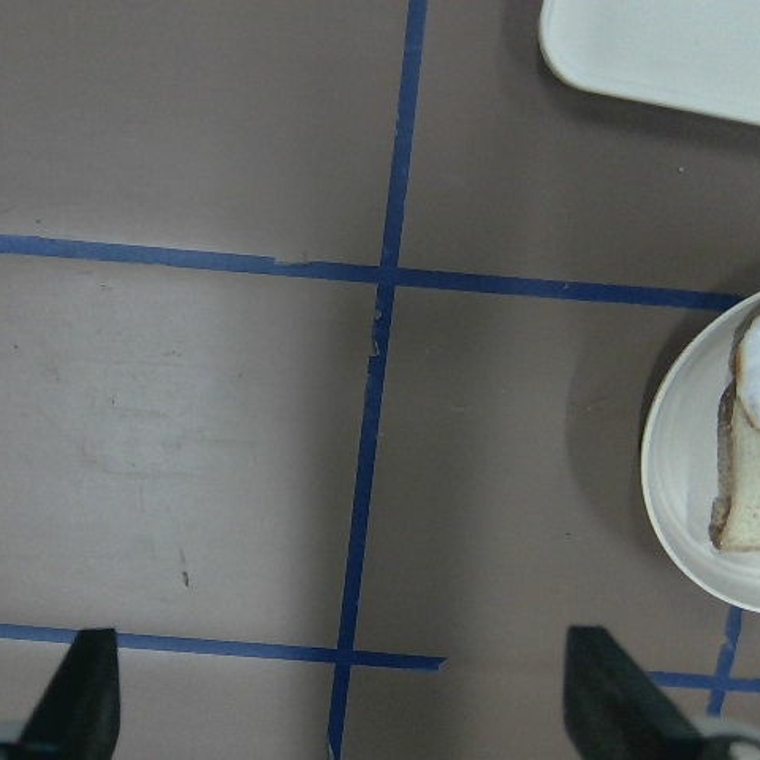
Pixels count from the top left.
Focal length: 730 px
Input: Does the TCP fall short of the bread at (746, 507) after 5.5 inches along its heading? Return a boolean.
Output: true
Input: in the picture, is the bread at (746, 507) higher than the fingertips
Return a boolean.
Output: true
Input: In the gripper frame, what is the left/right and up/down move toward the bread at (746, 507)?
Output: right 25.6 centimetres / down 4.4 centimetres
